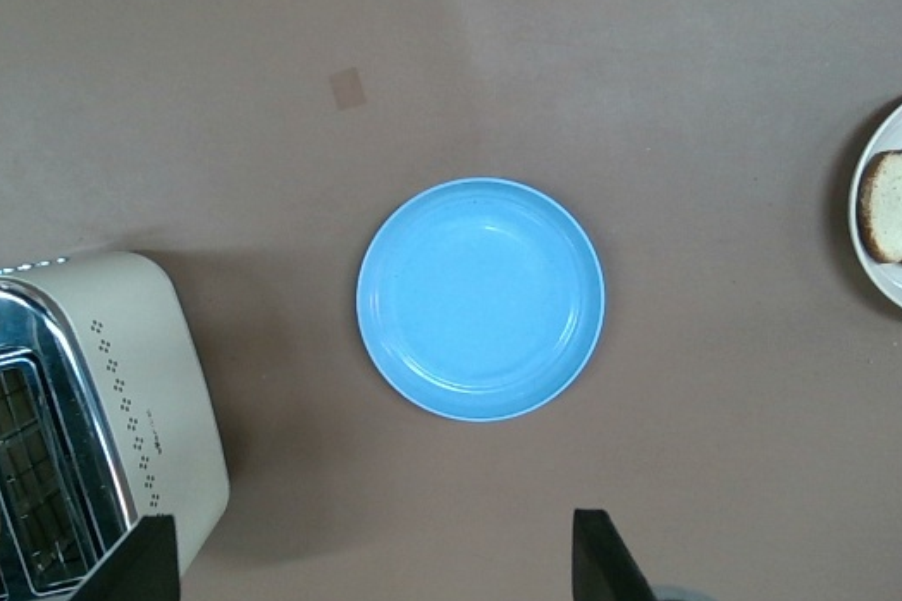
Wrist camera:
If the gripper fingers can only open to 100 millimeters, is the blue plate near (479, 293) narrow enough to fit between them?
no

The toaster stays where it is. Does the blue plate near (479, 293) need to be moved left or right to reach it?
left

